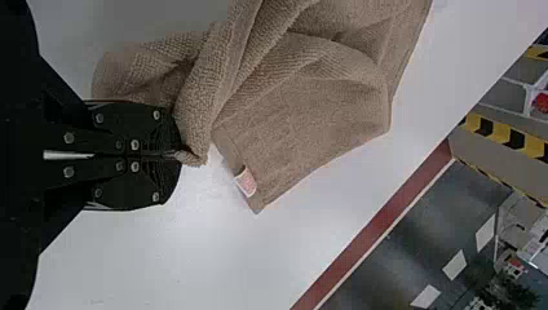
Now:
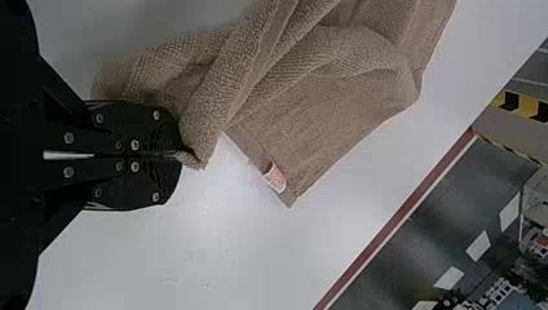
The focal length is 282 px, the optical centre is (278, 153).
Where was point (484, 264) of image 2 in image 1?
[460, 283]
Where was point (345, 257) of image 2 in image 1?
[302, 279]
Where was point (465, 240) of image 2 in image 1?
[442, 259]
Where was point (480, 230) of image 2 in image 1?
[456, 250]
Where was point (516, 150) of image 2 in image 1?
[489, 174]
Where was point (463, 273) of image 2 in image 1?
[439, 292]
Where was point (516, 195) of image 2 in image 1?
[491, 217]
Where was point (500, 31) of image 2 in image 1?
[456, 67]
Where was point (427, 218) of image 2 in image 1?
[404, 236]
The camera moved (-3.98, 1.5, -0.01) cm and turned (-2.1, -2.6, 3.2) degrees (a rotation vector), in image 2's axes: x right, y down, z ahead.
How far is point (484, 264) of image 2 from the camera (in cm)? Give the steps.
Match in image 1: (460, 283)
Lens distortion: small
Without the rotation = (460, 283) rotated by (2.1, 2.6, -3.2) degrees = (483, 264)
Shift in x = 483 − 484 = -1 px, too small to triangulate
Estimated depth ≈ 791.9 cm
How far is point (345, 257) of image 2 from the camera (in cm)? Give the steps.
Match in image 1: (302, 279)
Lens distortion: small
Without the rotation = (302, 279) rotated by (2.1, 2.6, -3.2) degrees = (321, 266)
Shift in x = 321 − 345 = -24 px
Pixels from centre = 321 − 278 = 43 px
Depth = (focal length × move right − pixels from centre × move ahead) / shift = (282 × (-3.98) − 43 × (-0.01)) / (-24) = (-1122.36 − (-0.43)) / (-24) = -1121.93 / (-24) = 46.7 cm
